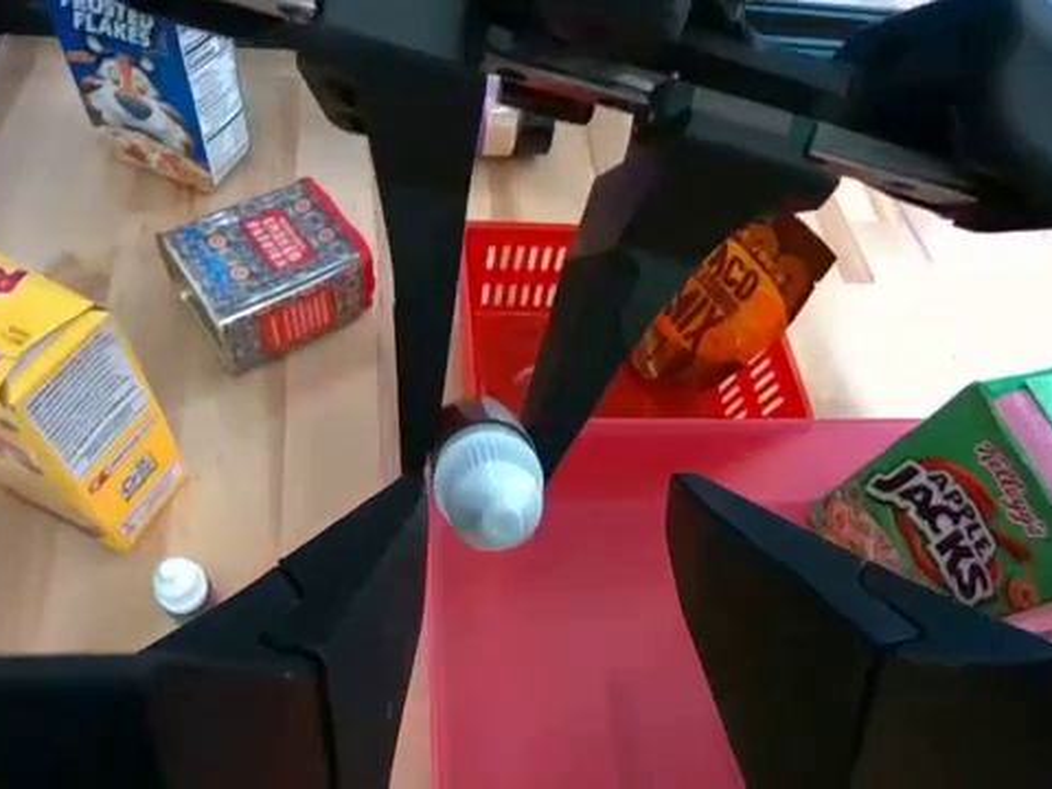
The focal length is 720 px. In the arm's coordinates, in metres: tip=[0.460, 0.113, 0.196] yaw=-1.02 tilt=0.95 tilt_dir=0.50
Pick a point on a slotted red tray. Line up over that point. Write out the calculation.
Slotted red tray: pixel (513, 332)
Where the gripper would land: (485, 725)
Offset right in the picture ≈ 0.013 m
Offset up in the picture ≈ 0.191 m
Picture right, in the arm's axes = (cos(yaw), sin(yaw)) = (cos(-1.02), sin(-1.02)) = (0.523, -0.852)
Picture up, in the arm's axes = (-sin(yaw), cos(yaw)) = (0.852, 0.523)
Move = offset right * picture right + offset up * picture up = 0.013 * (0.523, -0.852) + 0.191 * (0.852, 0.523) = (0.170, 0.089) m
Goal = tip + move = (0.460, 0.113) + (0.170, 0.089) = (0.630, 0.202) m
Distance to move = sqrt(0.170^2 + 0.089^2) = 0.192 m
Lined up before moving (within 0.02 m)? 0.192 >= 0.02, so no
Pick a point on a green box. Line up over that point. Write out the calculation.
Green box: pixel (993, 518)
Where the gripper would land: (485, 725)
Offset right in the picture ≈ 0.171 m
Offset up in the picture ≈ 0.055 m
Picture right, in the arm's axes = (cos(yaw), sin(yaw)) = (cos(-1.02), sin(-1.02)) = (0.523, -0.852)
Picture up, in the arm's axes = (-sin(yaw), cos(yaw)) = (0.852, 0.523)
Move = offset right * picture right + offset up * picture up = 0.171 * (0.523, -0.852) + 0.055 * (0.852, 0.523) = (0.136, -0.117) m
Goal = tip + move = (0.460, 0.113) + (0.136, -0.117) = (0.596, -0.004) m
Distance to move = sqrt(0.136^2 + (-0.117)^2) = 0.179 m
Lined up before moving (within 0.02 m)? 0.179 >= 0.02, so no
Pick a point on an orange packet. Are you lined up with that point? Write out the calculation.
Orange packet: pixel (719, 296)
Where the gripper would land: (485, 725)
Offset right in the picture ≈ 0.102 m
Offset up in the picture ≈ 0.171 m
Picture right, in the arm's axes = (cos(yaw), sin(yaw)) = (cos(-1.02), sin(-1.02)) = (0.523, -0.852)
Picture up, in the arm's axes = (-sin(yaw), cos(yaw)) = (0.852, 0.523)
Move = offset right * picture right + offset up * picture up = 0.102 * (0.523, -0.852) + 0.171 * (0.852, 0.523) = (0.199, 0.003) m
Goal = tip + move = (0.460, 0.113) + (0.199, 0.003) = (0.659, 0.116) m
Distance to move = sqrt(0.199^2 + 0.003^2) = 0.199 m
Lined up (within 0.02 m)? 0.199 >= 0.02, so no
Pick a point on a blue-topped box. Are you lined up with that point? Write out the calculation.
Blue-topped box: pixel (150, 88)
Where the gripper would land: (485, 725)
Offset right in the picture ≈ -0.175 m
Offset up in the picture ≈ 0.277 m
Picture right, in the arm's axes = (cos(yaw), sin(yaw)) = (cos(-1.02), sin(-1.02)) = (0.523, -0.852)
Picture up, in the arm's axes = (-sin(yaw), cos(yaw)) = (0.852, 0.523)
Move = offset right * picture right + offset up * picture up = -0.175 * (0.523, -0.852) + 0.277 * (0.852, 0.523) = (0.144, 0.294) m
Goal = tip + move = (0.460, 0.113) + (0.144, 0.294) = (0.604, 0.407) m
Distance to move = sqrt(0.144^2 + 0.294^2) = 0.327 m
Lined up (within 0.02 m)? 0.327 >= 0.02, so no
